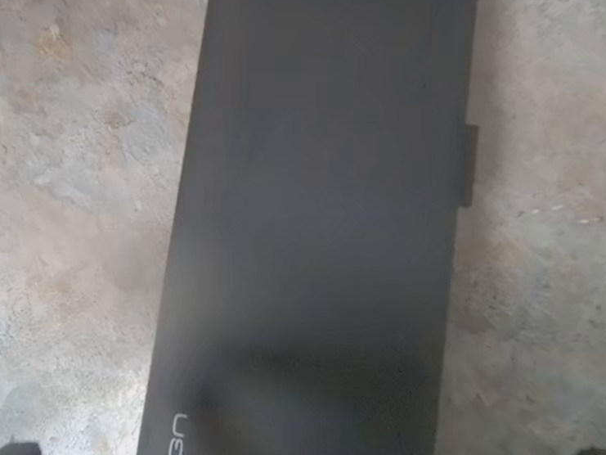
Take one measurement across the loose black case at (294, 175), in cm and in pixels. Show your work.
Real size ≈ 7.6 cm
Edge pixels: (183, 161), (467, 197)
Size in pixels = √((467 − 183)² + (197 − 161)²) = 286 px
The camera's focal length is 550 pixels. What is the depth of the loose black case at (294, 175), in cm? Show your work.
Depth = focal length × real size ÷ size in pixels = 550 × 7.6 ÷ 286 = 14.6 cm
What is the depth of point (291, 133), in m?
0.148
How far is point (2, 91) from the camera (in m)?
0.196
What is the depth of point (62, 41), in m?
0.194
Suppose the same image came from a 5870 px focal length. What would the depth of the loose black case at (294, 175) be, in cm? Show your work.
Depth = focal length × real size ÷ size in pixels = 5870 × 7.6 ÷ 286 = 156.0 cm
